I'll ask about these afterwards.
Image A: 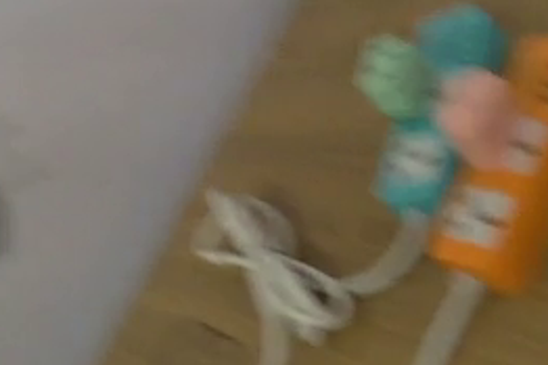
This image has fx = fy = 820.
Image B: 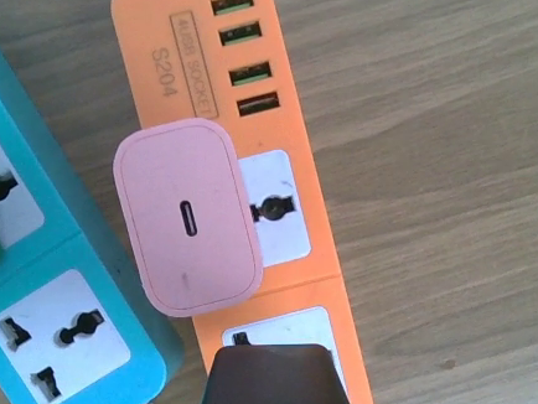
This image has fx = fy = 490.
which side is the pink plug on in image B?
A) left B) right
A
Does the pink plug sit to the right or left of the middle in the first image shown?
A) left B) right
B
